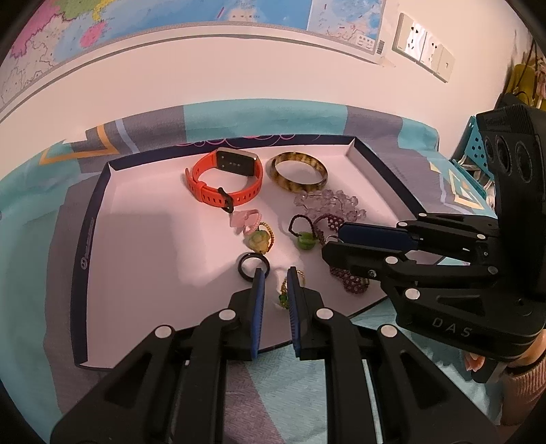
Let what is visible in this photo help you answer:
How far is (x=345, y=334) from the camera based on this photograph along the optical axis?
6.5 cm

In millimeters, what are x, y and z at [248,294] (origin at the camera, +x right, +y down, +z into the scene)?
(-13, 35, 96)

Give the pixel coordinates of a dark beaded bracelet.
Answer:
(351, 282)

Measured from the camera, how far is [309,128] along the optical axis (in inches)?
11.83

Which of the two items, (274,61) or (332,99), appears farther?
(332,99)

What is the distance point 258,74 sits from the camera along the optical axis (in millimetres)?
233

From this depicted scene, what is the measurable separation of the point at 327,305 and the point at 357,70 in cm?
35.0

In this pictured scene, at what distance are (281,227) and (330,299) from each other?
0.070 m

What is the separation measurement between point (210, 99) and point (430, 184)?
0.357 meters

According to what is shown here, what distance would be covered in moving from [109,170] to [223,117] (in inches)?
6.11

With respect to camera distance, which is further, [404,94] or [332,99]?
[404,94]

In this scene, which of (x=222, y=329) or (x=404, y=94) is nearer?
(x=222, y=329)

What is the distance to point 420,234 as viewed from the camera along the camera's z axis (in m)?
0.122

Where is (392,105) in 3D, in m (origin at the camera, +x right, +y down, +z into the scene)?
(0.246, -0.241, 0.339)

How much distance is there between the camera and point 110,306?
4.09 inches

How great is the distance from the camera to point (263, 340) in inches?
4.53

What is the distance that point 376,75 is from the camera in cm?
27.9

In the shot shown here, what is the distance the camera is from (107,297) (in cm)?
10.7

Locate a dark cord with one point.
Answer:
[304,239]
